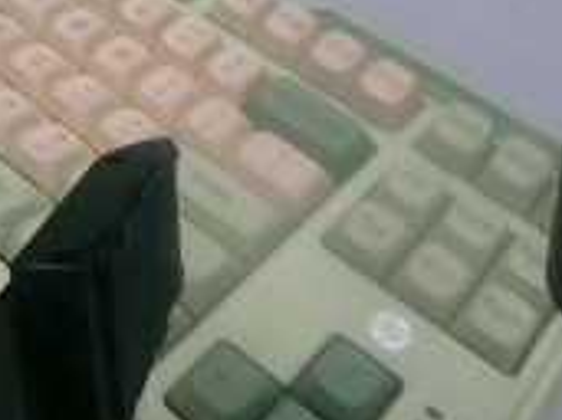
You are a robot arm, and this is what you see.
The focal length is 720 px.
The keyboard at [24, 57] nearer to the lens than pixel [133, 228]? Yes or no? no
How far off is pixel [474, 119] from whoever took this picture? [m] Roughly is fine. 0.21 m
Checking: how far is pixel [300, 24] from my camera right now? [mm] 225 mm
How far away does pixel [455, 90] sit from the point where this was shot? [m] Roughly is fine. 0.23 m
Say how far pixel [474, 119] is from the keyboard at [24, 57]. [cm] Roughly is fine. 13 cm
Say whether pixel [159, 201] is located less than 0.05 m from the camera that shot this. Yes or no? no
